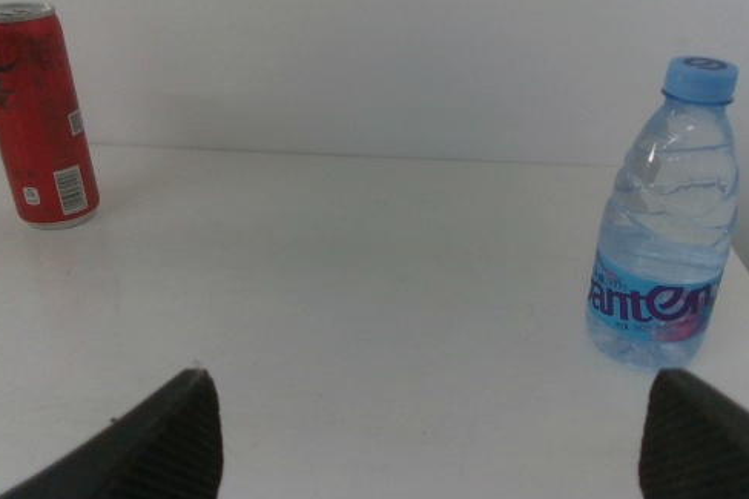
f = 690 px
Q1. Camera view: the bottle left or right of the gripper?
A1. right

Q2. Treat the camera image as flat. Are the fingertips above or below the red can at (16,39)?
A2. below

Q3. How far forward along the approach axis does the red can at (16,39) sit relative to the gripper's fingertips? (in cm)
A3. 35.3 cm

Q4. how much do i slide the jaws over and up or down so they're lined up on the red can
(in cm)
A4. left: 24.8 cm and up: 3.9 cm

